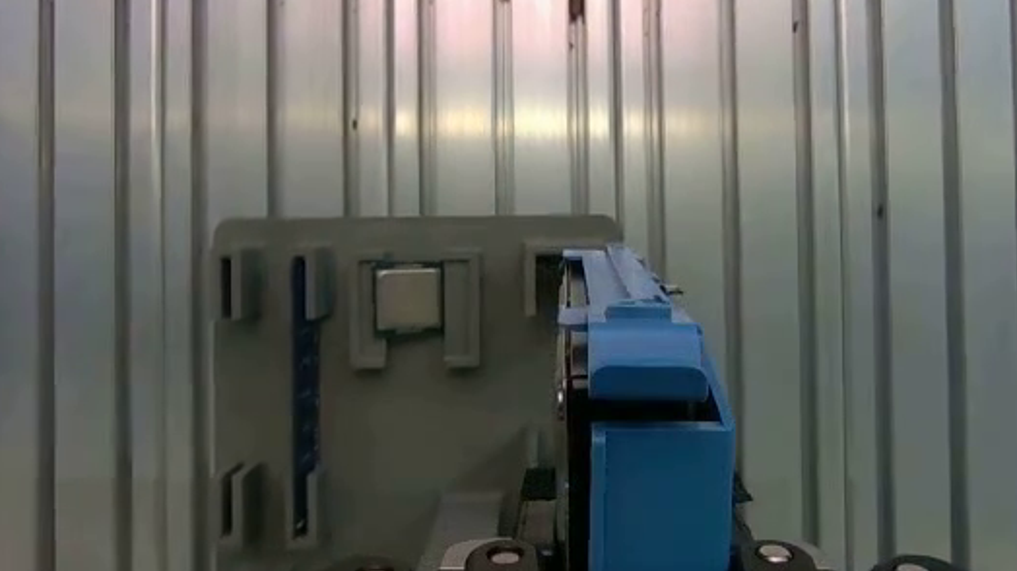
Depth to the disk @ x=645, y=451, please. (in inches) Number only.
4.3

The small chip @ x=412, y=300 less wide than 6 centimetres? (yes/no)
Yes.

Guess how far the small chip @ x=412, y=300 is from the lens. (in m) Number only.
0.387

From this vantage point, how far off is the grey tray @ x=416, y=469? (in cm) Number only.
39.3

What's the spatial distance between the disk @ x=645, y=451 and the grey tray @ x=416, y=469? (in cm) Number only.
31.3

